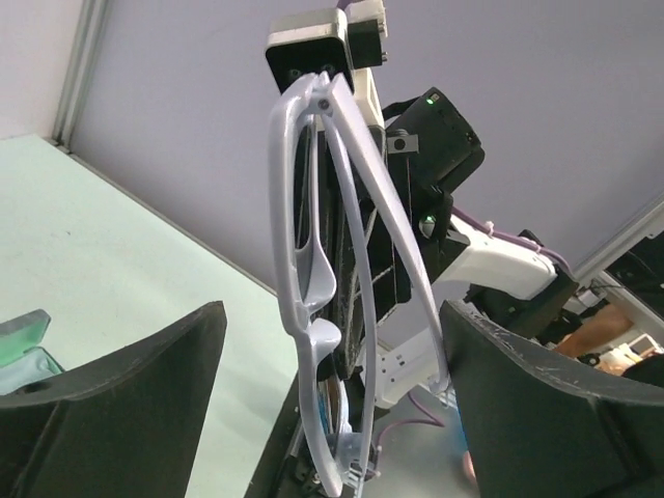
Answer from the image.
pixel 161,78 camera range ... 31.5 in
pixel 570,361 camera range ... 3.4 in
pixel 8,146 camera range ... 29.8 in
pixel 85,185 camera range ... 31.3 in
